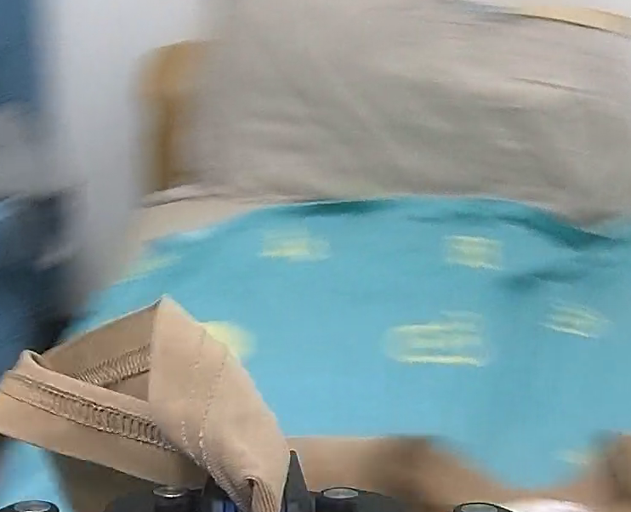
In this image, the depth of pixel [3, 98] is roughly 94 cm.
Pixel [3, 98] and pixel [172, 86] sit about 32 cm from each other.
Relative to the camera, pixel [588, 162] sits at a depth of 83 cm.
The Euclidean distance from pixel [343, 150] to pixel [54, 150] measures 53 cm.
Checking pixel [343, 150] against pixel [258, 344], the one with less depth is pixel [258, 344].
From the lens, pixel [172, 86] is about 87 cm away.
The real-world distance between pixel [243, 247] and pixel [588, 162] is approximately 51 cm.
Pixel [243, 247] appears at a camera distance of 63 cm.
